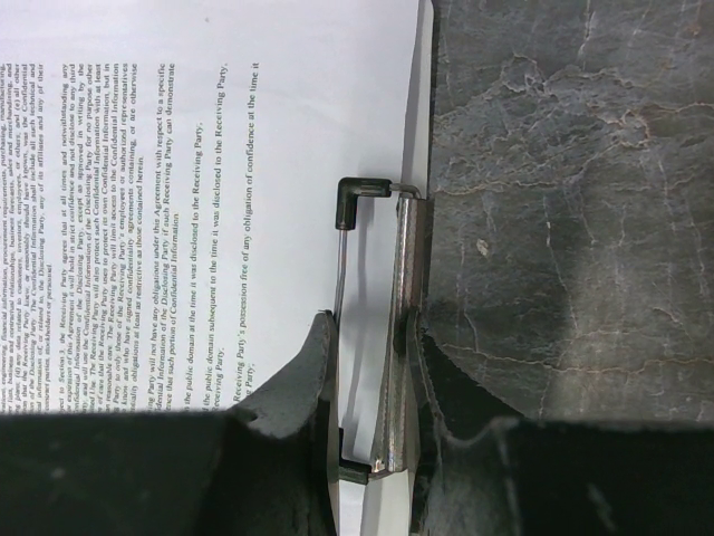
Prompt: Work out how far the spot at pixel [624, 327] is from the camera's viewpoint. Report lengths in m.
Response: 0.135 meters

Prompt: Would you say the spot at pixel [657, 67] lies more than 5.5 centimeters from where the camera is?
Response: yes

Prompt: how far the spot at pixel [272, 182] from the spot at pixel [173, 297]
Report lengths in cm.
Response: 6.0 centimeters

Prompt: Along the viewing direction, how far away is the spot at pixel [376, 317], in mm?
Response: 156 millimeters

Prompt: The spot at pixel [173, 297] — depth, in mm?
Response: 186 millimeters

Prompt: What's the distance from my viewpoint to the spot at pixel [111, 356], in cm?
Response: 20.0 centimeters

